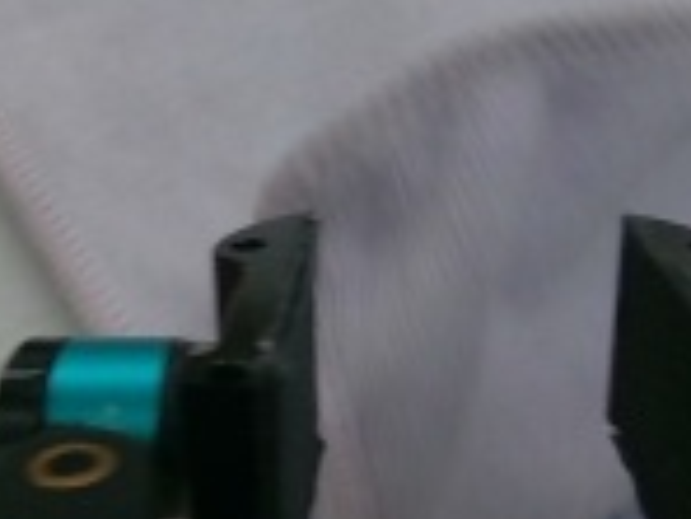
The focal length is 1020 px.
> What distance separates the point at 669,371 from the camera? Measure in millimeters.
approx. 88 millimeters
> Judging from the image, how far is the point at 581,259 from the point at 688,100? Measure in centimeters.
approx. 3.6 centimeters
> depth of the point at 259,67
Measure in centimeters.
approx. 20.0 centimeters
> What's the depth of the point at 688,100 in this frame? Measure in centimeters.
approx. 14.8 centimeters
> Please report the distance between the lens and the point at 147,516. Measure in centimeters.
approx. 6.5 centimeters
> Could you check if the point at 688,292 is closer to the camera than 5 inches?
yes
